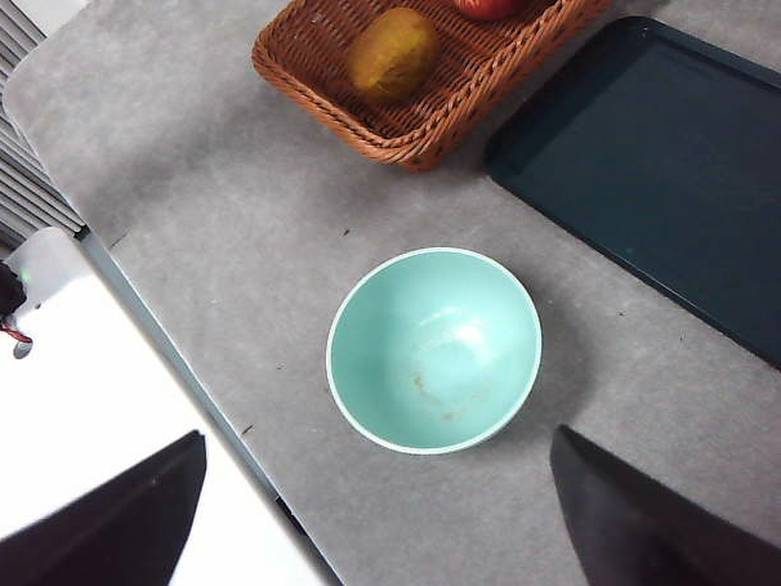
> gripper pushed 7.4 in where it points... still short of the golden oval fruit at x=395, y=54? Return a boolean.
True
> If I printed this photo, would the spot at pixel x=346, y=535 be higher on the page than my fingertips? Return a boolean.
False
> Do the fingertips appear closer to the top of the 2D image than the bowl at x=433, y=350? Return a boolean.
False
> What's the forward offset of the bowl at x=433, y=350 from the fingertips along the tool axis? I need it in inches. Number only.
9.1
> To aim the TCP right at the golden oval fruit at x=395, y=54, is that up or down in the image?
up
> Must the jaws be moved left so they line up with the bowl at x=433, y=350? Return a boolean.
False
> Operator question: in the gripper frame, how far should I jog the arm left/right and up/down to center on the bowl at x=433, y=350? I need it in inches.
1.4 to the right, 3.5 down
